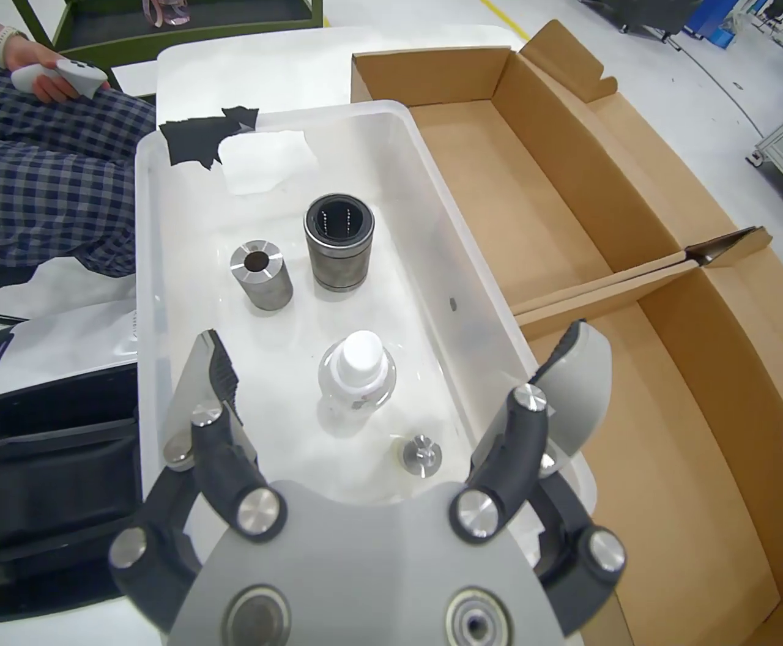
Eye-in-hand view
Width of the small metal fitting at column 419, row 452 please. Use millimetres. roughly 32 mm
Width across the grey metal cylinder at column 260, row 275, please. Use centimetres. 3.7 cm
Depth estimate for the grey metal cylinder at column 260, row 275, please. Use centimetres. Looks like 21.2 cm.
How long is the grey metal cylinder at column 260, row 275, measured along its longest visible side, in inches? I'd put the grey metal cylinder at column 260, row 275 at 2.3 in.
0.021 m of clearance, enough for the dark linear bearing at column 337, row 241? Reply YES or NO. NO
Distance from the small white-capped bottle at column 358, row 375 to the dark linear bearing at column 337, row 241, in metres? approx 0.119 m
